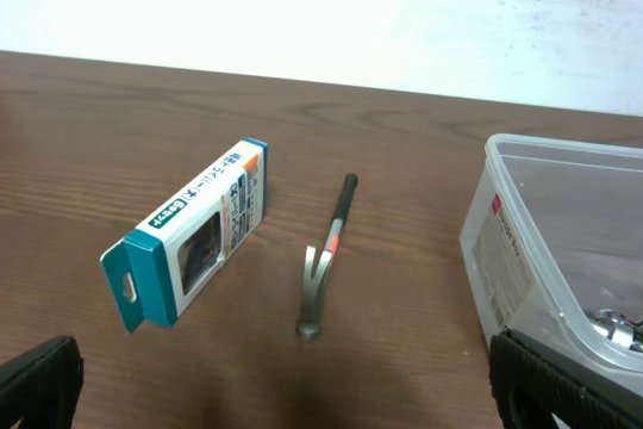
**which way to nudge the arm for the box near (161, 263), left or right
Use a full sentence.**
In the photo, the box near (161, 263) is found to the left of the gripper.

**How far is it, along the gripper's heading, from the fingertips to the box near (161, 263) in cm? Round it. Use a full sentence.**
The box near (161, 263) lies ahead of the gripper tips, along the gripper axis, by 12 cm.

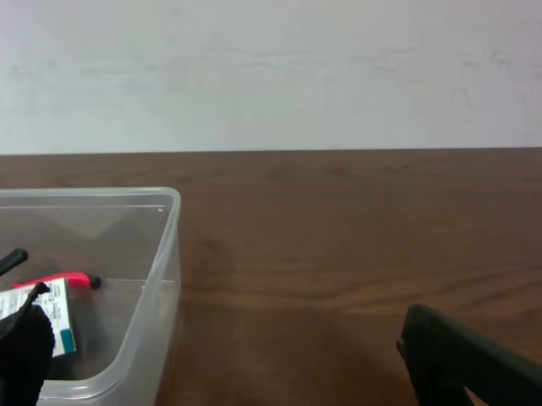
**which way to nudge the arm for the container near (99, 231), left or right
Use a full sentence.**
In the photo, the container is found to the left of the gripper.

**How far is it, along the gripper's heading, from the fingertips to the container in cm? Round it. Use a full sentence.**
The container lies ahead of the gripper tips, along the gripper axis, by 22 cm.

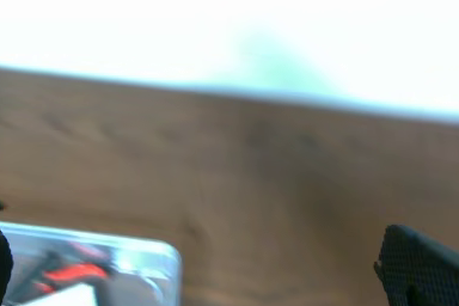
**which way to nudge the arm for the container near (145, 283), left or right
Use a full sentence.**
In the photo, the container is found to the left of the gripper.

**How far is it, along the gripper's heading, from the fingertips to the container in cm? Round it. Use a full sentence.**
The container lies ahead of the gripper tips, along the gripper axis, by 29 cm.

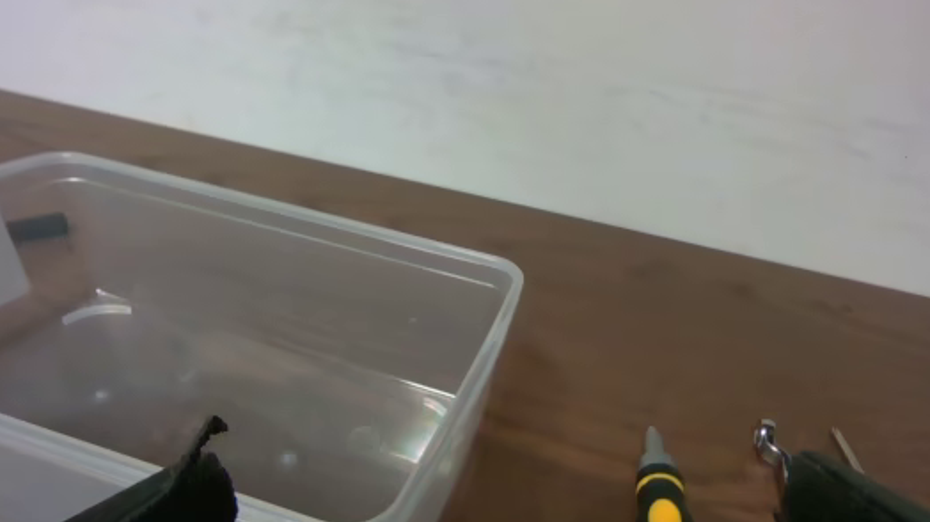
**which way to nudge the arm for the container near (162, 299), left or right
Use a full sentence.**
In the photo, the container is found to the left of the gripper.

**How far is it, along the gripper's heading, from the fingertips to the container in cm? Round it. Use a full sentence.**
The container lies ahead of the gripper tips, along the gripper axis, by 27 cm.

